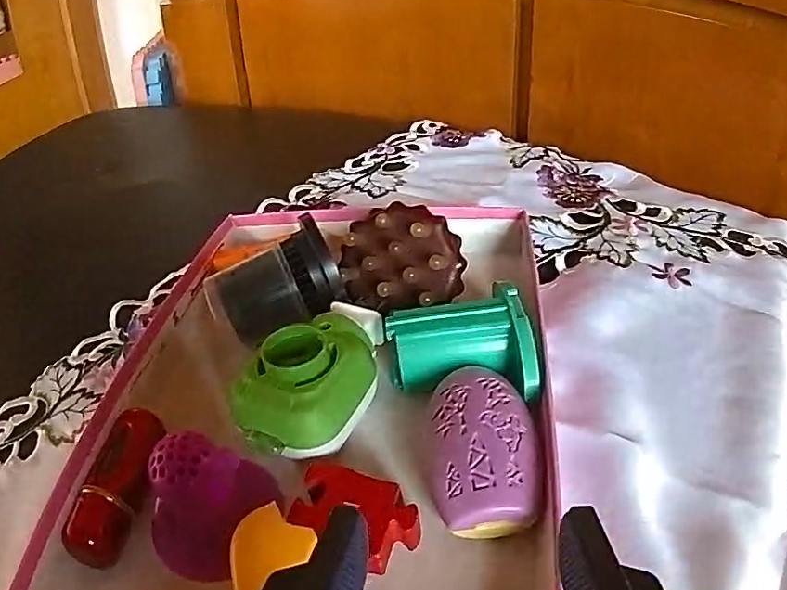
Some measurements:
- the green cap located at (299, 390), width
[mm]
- Around 49 mm
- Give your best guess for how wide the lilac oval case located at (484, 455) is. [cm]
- Around 3.9 cm
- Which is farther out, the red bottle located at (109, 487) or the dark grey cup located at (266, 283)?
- The dark grey cup
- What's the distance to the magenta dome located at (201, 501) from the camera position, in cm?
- Around 17.8 cm
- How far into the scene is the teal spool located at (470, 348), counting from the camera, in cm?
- Around 23.5 cm
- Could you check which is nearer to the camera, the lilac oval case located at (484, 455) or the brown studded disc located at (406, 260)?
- The lilac oval case
